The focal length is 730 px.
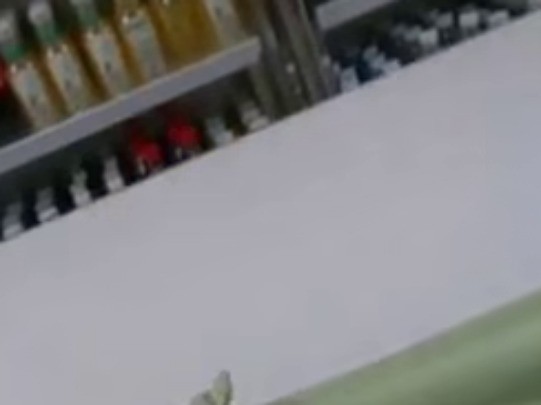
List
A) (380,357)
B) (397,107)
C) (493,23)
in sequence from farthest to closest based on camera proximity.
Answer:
(493,23)
(397,107)
(380,357)

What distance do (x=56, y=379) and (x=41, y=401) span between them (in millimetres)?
18

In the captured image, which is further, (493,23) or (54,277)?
(493,23)

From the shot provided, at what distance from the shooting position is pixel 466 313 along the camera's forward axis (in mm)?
337

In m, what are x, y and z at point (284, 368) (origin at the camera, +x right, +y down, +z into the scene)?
(0.006, 0.077, 0.340)

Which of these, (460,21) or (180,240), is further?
(460,21)

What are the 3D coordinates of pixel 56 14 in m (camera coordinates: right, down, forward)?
(-0.379, -0.332, 1.275)

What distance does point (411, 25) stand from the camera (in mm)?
1536

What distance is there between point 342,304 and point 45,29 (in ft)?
3.354

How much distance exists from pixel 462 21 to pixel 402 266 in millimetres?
1130

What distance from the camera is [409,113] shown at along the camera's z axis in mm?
560

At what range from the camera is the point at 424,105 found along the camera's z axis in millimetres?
567

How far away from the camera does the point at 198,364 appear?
0.364 metres

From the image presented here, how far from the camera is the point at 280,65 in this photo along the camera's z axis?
129.4cm

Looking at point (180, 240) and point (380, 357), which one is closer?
point (380, 357)

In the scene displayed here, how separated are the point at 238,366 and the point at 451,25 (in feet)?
3.991

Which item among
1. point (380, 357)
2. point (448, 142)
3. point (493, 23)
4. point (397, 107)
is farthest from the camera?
point (493, 23)

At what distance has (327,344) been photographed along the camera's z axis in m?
0.348

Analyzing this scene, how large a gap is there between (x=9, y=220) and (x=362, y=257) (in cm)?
110.4

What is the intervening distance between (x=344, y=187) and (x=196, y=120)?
1025mm

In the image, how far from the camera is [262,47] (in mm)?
1307

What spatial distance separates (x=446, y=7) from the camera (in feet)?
5.190

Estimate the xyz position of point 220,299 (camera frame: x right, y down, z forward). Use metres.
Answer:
(-0.029, 0.055, 0.412)
